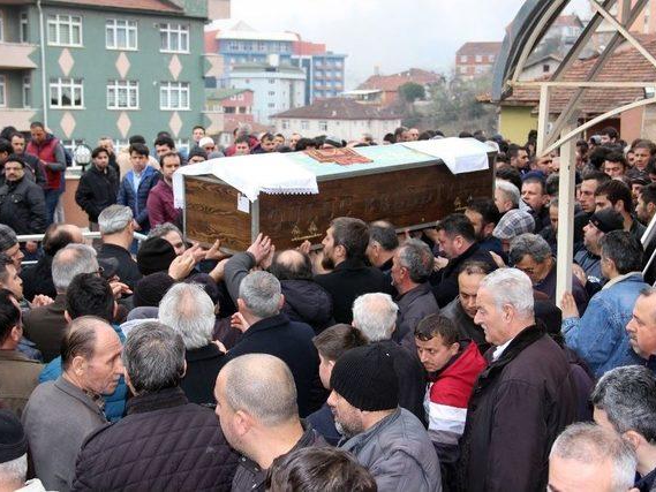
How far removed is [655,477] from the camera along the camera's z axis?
3.57m

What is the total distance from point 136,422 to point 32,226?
6.99m

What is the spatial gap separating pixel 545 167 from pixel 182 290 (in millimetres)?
8539

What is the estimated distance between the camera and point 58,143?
45.3ft

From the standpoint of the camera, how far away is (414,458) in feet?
12.0

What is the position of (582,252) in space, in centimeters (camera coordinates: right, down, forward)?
(214, 6, 777)

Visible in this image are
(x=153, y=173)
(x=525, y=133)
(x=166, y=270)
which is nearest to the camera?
(x=166, y=270)

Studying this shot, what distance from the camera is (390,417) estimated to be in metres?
3.79

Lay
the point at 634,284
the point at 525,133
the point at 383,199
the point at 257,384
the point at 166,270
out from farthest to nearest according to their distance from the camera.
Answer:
1. the point at 525,133
2. the point at 383,199
3. the point at 166,270
4. the point at 634,284
5. the point at 257,384

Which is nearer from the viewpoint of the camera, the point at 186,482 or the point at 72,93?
the point at 186,482

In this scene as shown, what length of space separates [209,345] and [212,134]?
139 ft

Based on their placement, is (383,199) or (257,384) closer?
(257,384)

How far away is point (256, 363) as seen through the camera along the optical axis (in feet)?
11.5

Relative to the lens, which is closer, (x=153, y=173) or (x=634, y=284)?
(x=634, y=284)

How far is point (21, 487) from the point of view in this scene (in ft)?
10.9

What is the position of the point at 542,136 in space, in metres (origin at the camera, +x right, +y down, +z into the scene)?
(1.54, -0.79, 6.64)

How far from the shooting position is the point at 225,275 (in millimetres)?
6421

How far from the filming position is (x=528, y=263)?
6.43m

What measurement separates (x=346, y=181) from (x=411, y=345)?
264cm

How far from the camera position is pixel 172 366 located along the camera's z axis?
3882mm

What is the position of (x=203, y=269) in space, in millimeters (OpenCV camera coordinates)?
(-1013, 188, 7514)

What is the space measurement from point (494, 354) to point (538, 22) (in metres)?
2.88

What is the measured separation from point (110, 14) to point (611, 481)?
42638 mm
